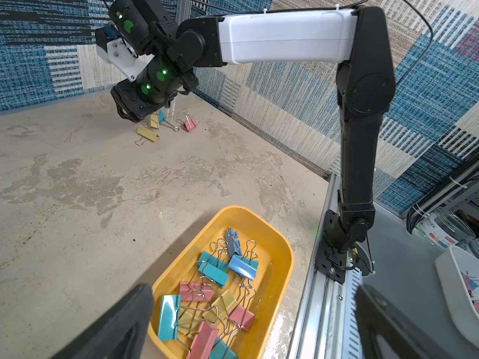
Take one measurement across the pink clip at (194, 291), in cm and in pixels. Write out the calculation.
Real size ~ 5.1 cm
Edges: (179, 291), (213, 293)
Apparent size = sqrt((213 - 179)**2 + (293 - 291)**2) = 34 px
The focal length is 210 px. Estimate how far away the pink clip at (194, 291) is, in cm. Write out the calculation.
Depth = focal length * real size / apparent size = 210 * 5.1 / 34 = 31.5 cm
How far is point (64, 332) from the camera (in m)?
0.26
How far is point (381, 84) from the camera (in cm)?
30.3
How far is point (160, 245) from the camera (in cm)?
38.0
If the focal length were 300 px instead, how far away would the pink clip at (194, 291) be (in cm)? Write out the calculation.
Depth = focal length * real size / apparent size = 300 * 5.1 / 34 = 45.0 cm
